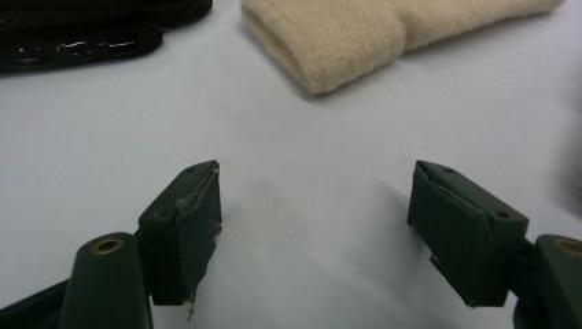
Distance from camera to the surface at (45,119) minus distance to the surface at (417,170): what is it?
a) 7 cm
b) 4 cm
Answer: b
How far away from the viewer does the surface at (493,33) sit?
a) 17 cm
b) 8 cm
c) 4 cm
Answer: a
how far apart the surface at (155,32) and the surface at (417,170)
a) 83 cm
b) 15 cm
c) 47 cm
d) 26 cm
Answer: b
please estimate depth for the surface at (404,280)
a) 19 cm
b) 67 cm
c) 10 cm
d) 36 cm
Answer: c
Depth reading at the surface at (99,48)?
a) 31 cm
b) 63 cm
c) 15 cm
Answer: c
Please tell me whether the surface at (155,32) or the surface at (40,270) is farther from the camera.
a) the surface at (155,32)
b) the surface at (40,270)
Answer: a
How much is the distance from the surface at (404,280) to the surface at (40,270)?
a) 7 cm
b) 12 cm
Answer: b
